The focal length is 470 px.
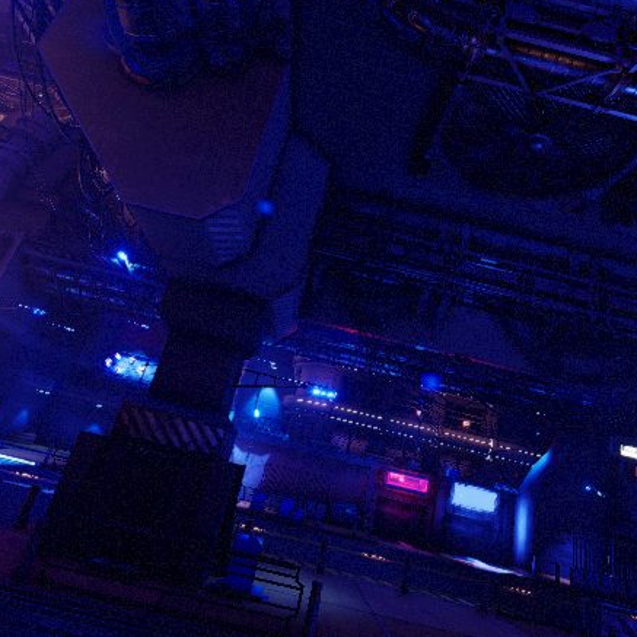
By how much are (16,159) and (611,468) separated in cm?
5153

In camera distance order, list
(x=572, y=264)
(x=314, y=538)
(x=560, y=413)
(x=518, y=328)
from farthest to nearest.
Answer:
1. (x=560, y=413)
2. (x=314, y=538)
3. (x=518, y=328)
4. (x=572, y=264)

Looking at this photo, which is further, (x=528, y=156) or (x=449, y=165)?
(x=449, y=165)

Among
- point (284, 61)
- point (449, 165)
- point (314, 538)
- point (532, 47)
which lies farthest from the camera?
point (314, 538)

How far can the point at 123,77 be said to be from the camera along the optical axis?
1088 centimetres

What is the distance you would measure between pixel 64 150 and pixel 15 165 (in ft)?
18.0

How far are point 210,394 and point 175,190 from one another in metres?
6.22

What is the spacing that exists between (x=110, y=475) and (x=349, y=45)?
12209 mm

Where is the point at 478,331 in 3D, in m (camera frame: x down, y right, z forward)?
(0.45, 6.42, 18.41)

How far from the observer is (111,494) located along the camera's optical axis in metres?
12.1

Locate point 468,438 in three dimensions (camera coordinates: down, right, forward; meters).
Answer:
(10.49, 13.53, 42.15)

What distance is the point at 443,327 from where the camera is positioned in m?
18.4

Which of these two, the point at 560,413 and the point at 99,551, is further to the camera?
the point at 560,413

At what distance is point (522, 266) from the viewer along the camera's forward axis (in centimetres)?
1507

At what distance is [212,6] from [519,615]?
2178 centimetres

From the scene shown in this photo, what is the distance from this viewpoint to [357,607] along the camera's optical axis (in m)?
13.1

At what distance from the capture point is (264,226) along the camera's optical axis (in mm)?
13330

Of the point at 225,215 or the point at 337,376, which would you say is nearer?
the point at 225,215

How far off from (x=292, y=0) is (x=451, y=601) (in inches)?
780

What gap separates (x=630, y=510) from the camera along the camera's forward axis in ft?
107

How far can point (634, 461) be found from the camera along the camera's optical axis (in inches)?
789

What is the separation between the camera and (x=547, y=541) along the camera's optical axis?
1326 inches

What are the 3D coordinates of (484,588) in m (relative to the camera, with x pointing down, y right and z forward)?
(9.00, 5.65, 16.28)
